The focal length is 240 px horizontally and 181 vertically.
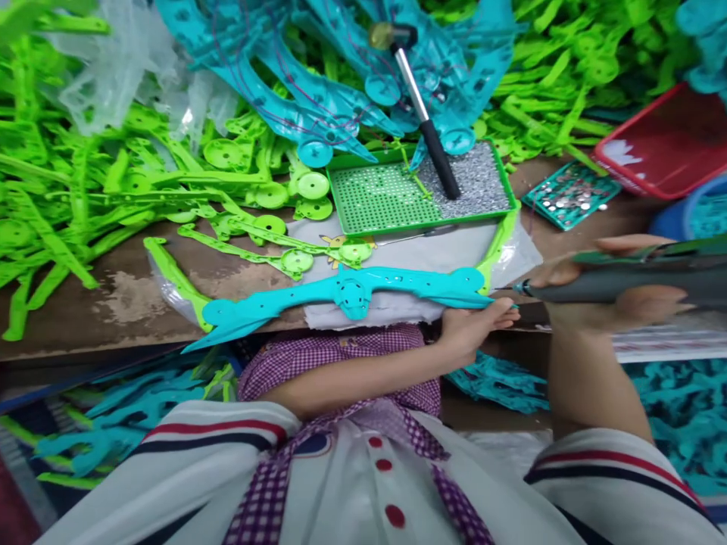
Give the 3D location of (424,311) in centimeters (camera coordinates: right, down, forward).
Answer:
(8.9, 7.4, 34.3)

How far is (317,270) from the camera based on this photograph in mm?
350

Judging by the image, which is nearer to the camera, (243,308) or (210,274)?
(243,308)

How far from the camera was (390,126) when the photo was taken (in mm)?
300

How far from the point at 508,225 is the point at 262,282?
1.217 feet

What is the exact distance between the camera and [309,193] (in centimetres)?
32.8

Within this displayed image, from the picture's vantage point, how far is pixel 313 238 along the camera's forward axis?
1.148ft

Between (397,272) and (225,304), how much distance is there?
9.34 inches

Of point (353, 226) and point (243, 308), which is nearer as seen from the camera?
point (243, 308)

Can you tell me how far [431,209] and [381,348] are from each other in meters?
0.325

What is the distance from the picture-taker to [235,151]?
0.983ft

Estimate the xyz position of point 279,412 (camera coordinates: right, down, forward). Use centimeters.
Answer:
(-8.6, 19.0, 24.0)

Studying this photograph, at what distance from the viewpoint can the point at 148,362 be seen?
782mm

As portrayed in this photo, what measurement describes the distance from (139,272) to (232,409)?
0.960 ft

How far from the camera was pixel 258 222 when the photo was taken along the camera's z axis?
1.102 ft

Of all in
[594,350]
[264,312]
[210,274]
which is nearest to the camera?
[594,350]

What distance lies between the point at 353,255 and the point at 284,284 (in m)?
0.114

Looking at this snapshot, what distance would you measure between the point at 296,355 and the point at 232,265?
216 mm

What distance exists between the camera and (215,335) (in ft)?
1.003

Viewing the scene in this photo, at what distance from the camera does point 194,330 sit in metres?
0.336

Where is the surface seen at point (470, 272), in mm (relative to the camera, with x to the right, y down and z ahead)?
(146, 0, 323)

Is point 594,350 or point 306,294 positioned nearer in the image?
point 594,350

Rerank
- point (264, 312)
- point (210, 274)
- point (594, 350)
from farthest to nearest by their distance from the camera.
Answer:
point (210, 274) > point (264, 312) > point (594, 350)
